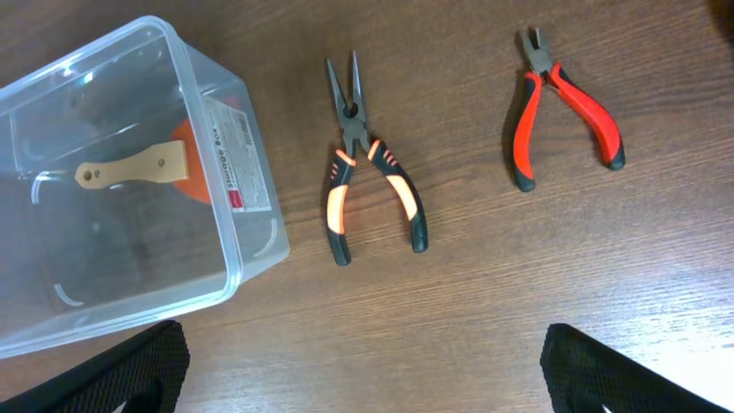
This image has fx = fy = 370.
1. how far is the container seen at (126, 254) off the gripper centerline, left or right in cm? Roughly is fine. Number only. Count right as positive.
-24
2. Measure the gap from the fingertips to the red-handled pliers seen at (548, 70). (in cm) Roughly is fine. Number only.
24
3. How far in the gripper's pointing direction does the container lie beyond the fingertips in cm? Roughly is fine. Number only.
24
